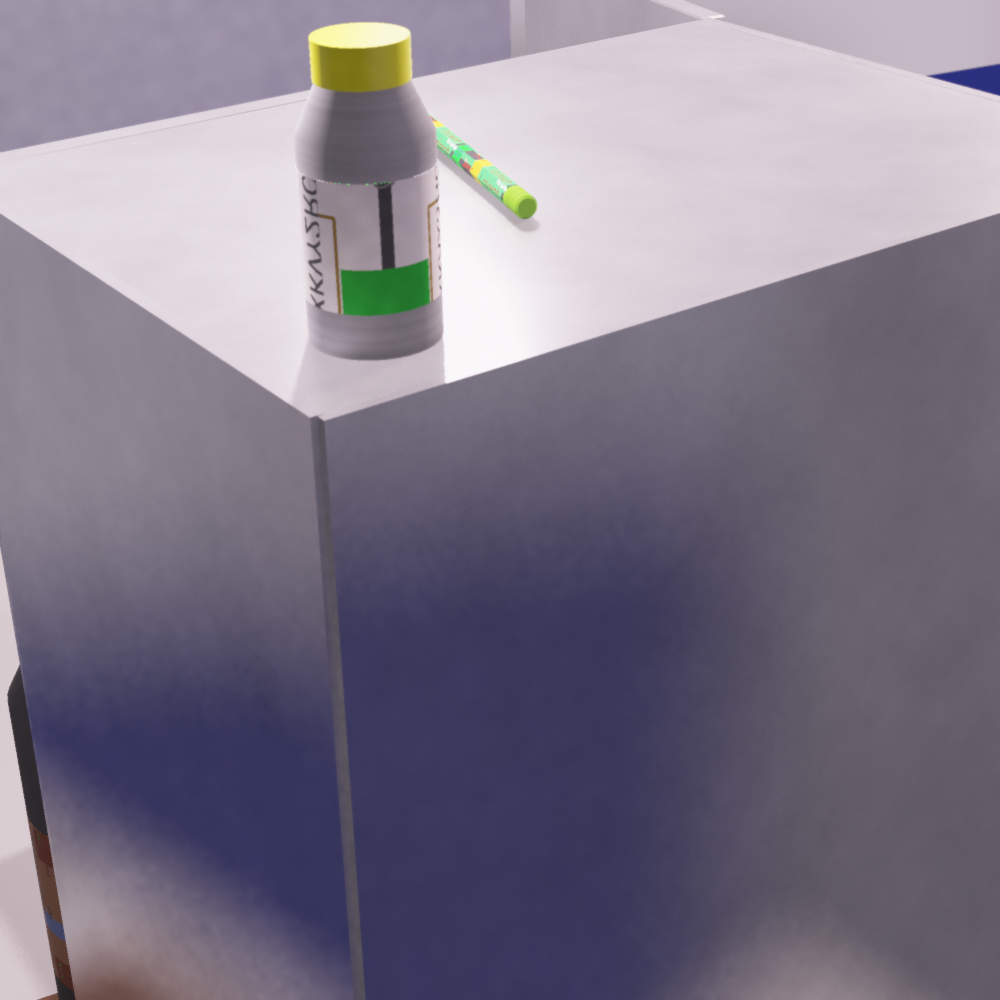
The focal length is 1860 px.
the point at 559,572-the pencil at 485,173 closer to camera = the point at 559,572
larger camera distance the bottle at 368,198 or the point at 44,846 = the point at 44,846
camera proximity the point at 995,127 vs the point at 10,860 = the point at 995,127
the point at 874,673 observed depth = 29.5 in
distant one of the point at 349,615, the point at 369,21 = the point at 369,21
Euclidean the bottle at 368,198–the pencil at 485,173 = 6.7 in
